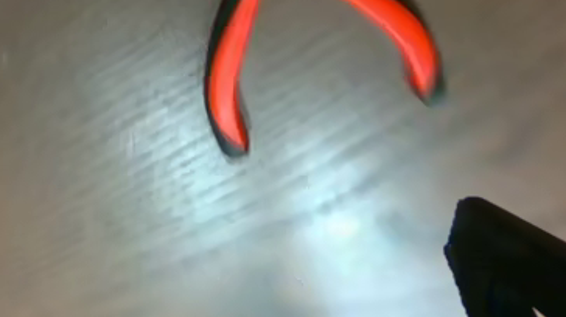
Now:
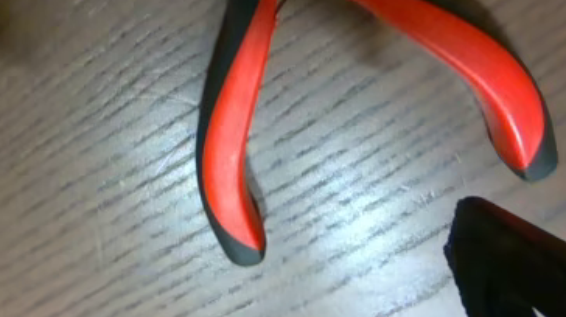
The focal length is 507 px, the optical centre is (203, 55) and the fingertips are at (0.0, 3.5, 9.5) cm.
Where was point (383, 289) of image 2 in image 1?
[330, 183]
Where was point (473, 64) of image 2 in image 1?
[393, 25]
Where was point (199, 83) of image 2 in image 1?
[208, 33]
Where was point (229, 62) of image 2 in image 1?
[228, 19]
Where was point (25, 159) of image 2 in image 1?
[82, 82]
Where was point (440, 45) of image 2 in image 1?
[371, 10]
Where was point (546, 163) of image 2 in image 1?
[440, 95]
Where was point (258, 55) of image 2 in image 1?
[249, 14]
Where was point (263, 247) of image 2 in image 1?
[247, 151]
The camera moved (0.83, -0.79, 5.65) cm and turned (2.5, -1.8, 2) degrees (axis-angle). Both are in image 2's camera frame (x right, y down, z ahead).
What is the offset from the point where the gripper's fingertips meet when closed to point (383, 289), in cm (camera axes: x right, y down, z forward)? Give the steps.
Same point in image 1: (330, 183)
Lens distortion: small
With the camera's turn undone = (330, 183) rotated by (-2.5, 1.8, -2) degrees = (354, 203)
Parallax in y = 203 - 289 = -86 px
Pixels from centre = 203 - 55 = 148 px
Depth = (focal length * move down - pixels from centre * move ahead) / parallax = (507 * (-0.79) - 148 * 5.65) / (-86) = (-400.53 - 836.2) / (-86) = -1236.73 / (-86) = 14.4 cm
Right of the camera = (x - centre x) * depth / focal length = (383 - 203) * 14.4 / 507 = 5.1 cm
Down from the camera = (y - centre y) * depth / focal length = (289 - 55) * 14.4 / 507 = 6.6 cm
From the fingertips = (right, down, depth) - fingertips = (5.1, 6.6, 14.4) - (0.0, 3.5, 9.5) = (5.1, 3.1, 4.9) cm
Between the fingers? no
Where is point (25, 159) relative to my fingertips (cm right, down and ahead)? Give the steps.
Same point in image 1: (82, 82)
Lens distortion: small
With the camera's turn undone = (82, 82) rotated by (-2.5, 1.8, -2) degrees = (100, 108)
Parallax in x = 100 - 25 = 75 px
Pixels from centre = 100 - 203 = -103 px
Depth = (focal length * move right - pixels from centre * move ahead) / parallax = (507 * 0.83 - (-103) * 5.65) / 75 = (420.81 - (-581.95)) / 75 = 1002.76 / 75 = 13.4 cm
Right of the camera = (x - centre x) * depth / focal length = (25 - 203) * 13.4 / 507 = -4.7 cm
Down from the camera = (y - centre y) * depth / focal length = (159 - 55) * 13.4 / 507 = 2.7 cm
From the fingertips = (right, down, depth) - fingertips = (-4.7, 2.7, 13.4) - (0.0, 3.5, 9.5) = (-4.7, -0.8, 3.9) cm
Between the fingers? no
